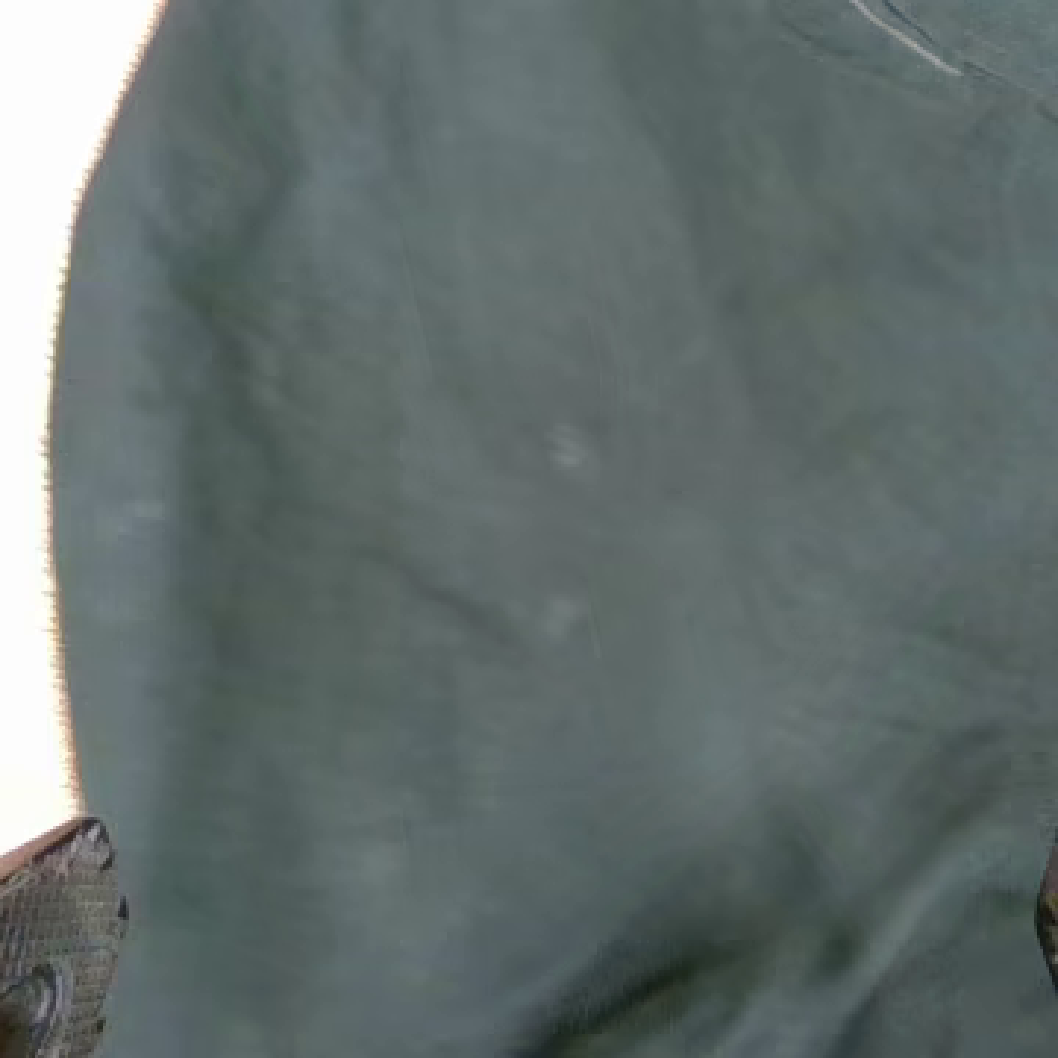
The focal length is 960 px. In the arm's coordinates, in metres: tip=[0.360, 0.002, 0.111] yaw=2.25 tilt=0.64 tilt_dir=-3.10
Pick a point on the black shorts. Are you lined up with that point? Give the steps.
Black shorts: pixel (780, 409)
Going straight down, the gripper lands at: (355, 704)
Offset right in the image ≈ 0.112 m
Offset up in the image ≈ 0.074 m
Image right, in the arm's axes = (cos(yaw), sin(yaw)) = (cos(2.25), sin(2.25)) = (-0.628, 0.778)
Image up, in the arm's axes = (-sin(yaw), cos(yaw)) = (-0.778, -0.628)
Move = offset right × image right + offset up × image up = 0.112 × (-0.628, 0.778) + 0.074 × (-0.778, -0.628) = (-0.128, 0.041) m
Goal = tip + move = (0.360, 0.002) + (-0.128, 0.041) = (0.232, 0.043) m
Distance to move = √((-0.128)² + 0.041²) = 0.134 m
Lined up (within 0.02 m)? 0.134 ≥ 0.02, so no
